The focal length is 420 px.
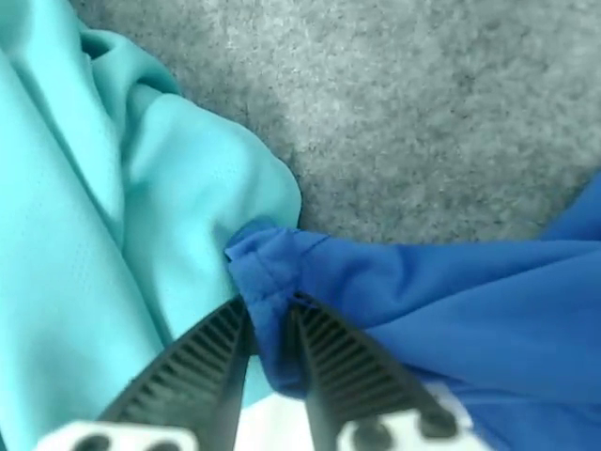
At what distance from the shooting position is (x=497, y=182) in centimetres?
13.6

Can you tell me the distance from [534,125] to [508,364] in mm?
73

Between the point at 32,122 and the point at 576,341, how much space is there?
5.93 inches

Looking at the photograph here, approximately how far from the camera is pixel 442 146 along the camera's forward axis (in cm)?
13.7

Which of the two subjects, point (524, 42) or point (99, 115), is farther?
point (524, 42)

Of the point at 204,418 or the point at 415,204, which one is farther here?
the point at 415,204

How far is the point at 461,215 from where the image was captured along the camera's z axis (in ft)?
0.452

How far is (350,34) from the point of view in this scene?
0.447 ft

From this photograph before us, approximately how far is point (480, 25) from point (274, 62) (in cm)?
6.5

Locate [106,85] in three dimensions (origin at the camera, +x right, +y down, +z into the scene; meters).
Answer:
(-0.046, -0.034, 0.102)

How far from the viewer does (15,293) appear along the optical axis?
0.093 meters

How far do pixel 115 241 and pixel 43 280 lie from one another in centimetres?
1.7

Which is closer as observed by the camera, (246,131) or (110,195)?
(110,195)

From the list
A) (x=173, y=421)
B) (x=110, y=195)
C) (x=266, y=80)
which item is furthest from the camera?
(x=266, y=80)

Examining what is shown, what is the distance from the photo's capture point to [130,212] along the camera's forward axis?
0.109 metres

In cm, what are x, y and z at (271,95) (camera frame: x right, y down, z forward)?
(-0.9, -4.4, 14.1)

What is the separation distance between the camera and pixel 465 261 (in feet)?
0.411

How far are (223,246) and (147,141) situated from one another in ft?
0.111

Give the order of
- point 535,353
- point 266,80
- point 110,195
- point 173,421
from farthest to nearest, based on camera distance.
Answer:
point 266,80
point 535,353
point 110,195
point 173,421

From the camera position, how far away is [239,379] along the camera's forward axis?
0.106 metres

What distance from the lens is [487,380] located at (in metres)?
0.121

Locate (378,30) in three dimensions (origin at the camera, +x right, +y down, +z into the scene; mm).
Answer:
(25, -62, 135)

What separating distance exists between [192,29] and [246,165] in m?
0.059
